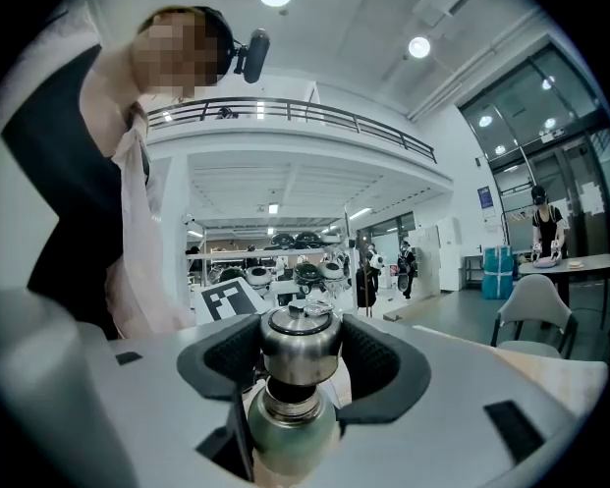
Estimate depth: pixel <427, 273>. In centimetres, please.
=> 313.4 cm
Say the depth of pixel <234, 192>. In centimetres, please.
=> 309.5 cm
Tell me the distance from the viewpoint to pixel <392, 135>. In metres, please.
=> 2.560 m
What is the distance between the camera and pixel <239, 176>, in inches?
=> 97.4 in
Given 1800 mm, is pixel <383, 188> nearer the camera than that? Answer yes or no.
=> No
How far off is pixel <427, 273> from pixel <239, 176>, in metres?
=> 4.838 m
